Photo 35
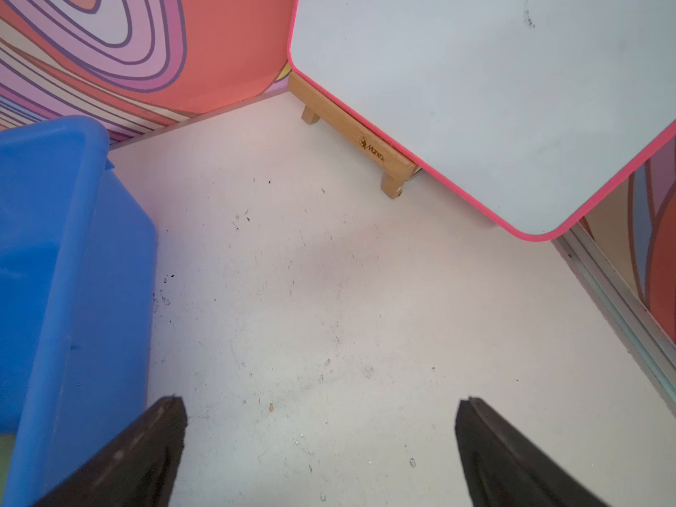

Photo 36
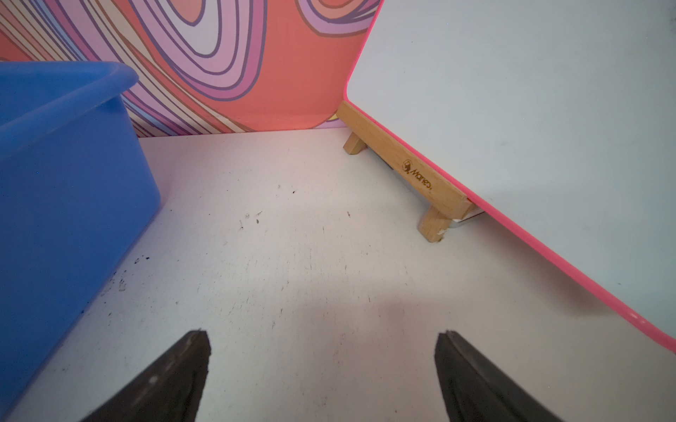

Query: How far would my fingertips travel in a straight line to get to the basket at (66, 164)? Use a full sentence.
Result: The gap from the gripper tips to the basket at (66, 164) is around 7.8 in.
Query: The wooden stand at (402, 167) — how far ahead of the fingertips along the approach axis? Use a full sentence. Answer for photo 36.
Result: The approach depth from the fingertips to the wooden stand at (402, 167) is about 6.0 in.
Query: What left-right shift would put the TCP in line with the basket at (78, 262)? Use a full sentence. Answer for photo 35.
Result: The sideways correction needed to align the end effector with the basket at (78, 262) is 6.8 in to the left.
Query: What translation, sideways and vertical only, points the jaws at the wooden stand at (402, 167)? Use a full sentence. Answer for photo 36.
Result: Pointing the fingers straight at the wooden stand at (402, 167) calls for a shift of 2.7 in to the right and 0.9 in up.
